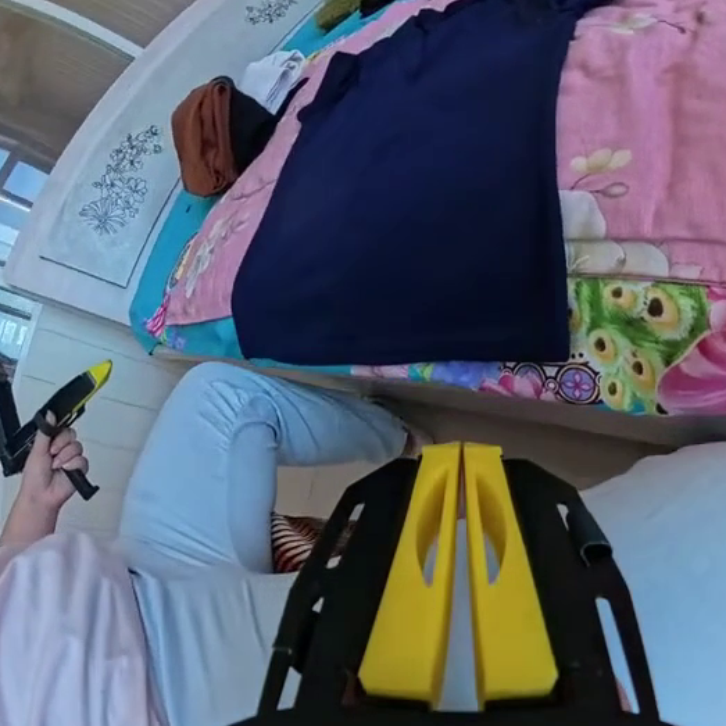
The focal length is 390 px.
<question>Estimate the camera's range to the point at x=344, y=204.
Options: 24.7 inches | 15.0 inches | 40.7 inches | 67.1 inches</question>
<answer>15.0 inches</answer>
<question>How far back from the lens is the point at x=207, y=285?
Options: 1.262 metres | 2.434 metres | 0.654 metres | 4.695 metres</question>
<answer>0.654 metres</answer>
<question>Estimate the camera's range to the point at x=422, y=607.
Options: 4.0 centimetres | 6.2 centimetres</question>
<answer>6.2 centimetres</answer>
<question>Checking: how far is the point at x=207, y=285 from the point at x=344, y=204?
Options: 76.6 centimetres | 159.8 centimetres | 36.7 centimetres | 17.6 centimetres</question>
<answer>36.7 centimetres</answer>
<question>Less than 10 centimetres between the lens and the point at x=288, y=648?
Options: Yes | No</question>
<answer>Yes</answer>
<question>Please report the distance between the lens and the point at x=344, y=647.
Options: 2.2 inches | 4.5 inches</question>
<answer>2.2 inches</answer>
